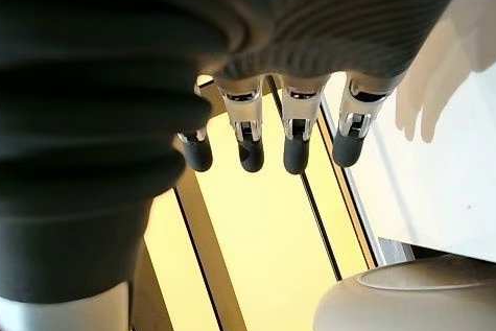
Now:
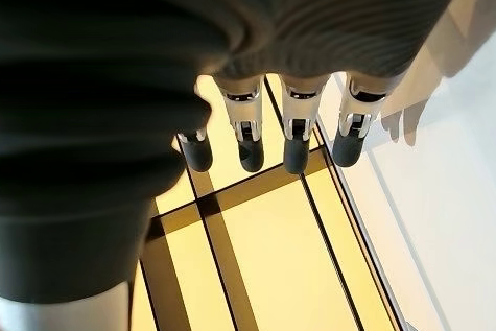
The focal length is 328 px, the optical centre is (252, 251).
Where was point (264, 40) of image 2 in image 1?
on the gripper
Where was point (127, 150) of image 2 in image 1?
on the gripper
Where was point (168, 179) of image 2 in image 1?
on the gripper
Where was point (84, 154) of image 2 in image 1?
on the gripper
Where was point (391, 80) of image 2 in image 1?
on the gripper
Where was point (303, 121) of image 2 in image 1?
on the gripper
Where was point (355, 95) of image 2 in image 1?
on the gripper
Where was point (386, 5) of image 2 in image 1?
on the gripper
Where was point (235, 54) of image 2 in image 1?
on the gripper
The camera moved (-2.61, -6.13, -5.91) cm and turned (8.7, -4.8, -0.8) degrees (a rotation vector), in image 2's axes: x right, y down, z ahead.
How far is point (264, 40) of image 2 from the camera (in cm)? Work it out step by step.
Match in image 1: it moves with the camera, so can't triangulate
Depth ~ 6.8 cm
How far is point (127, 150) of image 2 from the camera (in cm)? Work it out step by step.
Match in image 1: it moves with the camera, so can't triangulate
Depth ~ 5.4 cm
